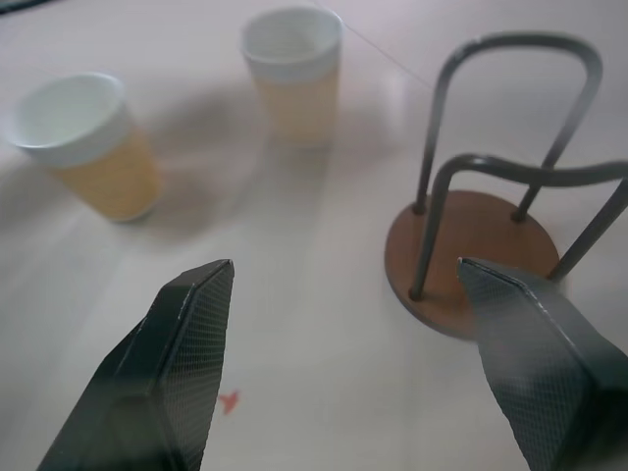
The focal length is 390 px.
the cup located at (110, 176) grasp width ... 66 mm
